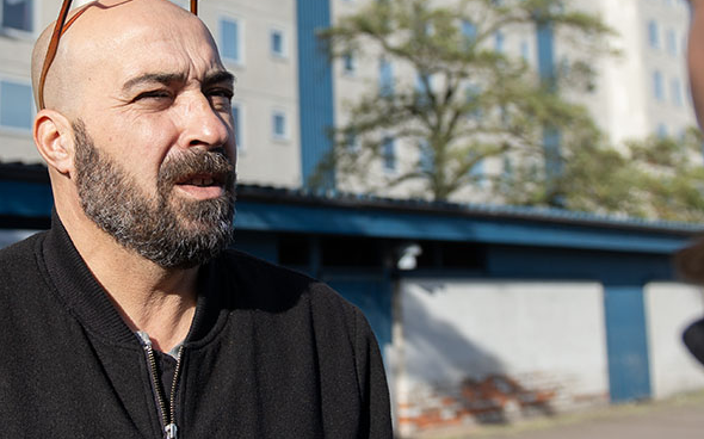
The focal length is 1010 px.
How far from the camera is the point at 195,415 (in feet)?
7.12

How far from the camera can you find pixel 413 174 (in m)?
24.7

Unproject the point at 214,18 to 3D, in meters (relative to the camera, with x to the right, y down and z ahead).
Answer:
(-4.03, -5.88, 29.18)

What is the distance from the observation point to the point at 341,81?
33.5 m

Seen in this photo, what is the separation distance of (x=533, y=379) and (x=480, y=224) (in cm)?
338

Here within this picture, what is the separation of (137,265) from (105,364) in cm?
26

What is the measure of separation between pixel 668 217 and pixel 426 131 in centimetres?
778

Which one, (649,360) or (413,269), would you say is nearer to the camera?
(413,269)

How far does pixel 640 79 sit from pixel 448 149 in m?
30.6

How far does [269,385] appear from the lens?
2292mm

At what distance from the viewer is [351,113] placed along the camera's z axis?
26.0m

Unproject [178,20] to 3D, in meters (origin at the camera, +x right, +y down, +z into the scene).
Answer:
(-0.43, -0.49, 2.48)

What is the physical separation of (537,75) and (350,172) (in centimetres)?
529

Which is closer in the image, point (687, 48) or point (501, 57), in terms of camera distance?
point (687, 48)

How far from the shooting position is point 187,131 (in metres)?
2.39

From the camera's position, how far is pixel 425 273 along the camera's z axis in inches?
678

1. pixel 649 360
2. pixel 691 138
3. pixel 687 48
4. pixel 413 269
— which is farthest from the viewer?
pixel 691 138

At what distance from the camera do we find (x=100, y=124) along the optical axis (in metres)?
2.39

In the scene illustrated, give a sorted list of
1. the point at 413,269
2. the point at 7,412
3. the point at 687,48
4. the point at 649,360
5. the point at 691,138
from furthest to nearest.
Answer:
the point at 691,138 > the point at 649,360 > the point at 413,269 > the point at 7,412 > the point at 687,48

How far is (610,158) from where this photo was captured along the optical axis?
24.4 meters

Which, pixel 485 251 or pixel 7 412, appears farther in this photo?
pixel 485 251

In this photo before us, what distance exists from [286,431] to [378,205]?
13.5 metres

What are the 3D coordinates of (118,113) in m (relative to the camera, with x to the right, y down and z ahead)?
(-0.55, -0.25, 2.38)
